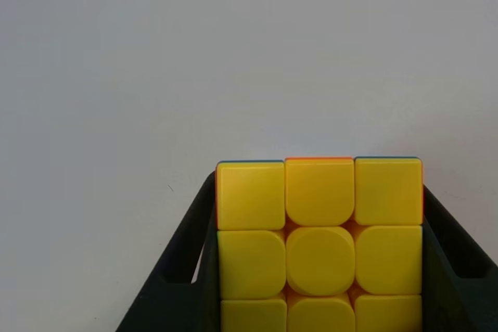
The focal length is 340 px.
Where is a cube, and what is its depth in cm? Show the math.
Position in the image: (249, 180)
Endpoints: (216, 195), (283, 195)
Size in pixels = 283 − 216 = 67 px
Real size ≈ 2.0 cm
Depth = focal length × real size / size in pixels = 340 × 2.0 / 67 = 10.1 cm
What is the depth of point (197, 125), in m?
0.164
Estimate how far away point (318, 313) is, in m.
0.096
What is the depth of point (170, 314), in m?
0.072
